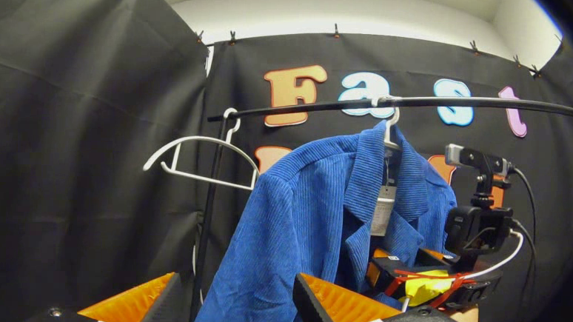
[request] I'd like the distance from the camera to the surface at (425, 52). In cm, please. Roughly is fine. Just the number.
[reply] 90
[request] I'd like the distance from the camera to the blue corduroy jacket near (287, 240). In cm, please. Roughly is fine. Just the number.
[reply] 25
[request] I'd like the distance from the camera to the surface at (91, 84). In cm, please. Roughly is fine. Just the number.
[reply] 45
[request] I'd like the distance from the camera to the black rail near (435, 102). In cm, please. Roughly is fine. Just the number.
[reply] 33
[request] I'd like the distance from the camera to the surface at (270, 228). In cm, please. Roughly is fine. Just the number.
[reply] 26
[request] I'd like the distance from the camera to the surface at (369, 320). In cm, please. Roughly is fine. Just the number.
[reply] 8
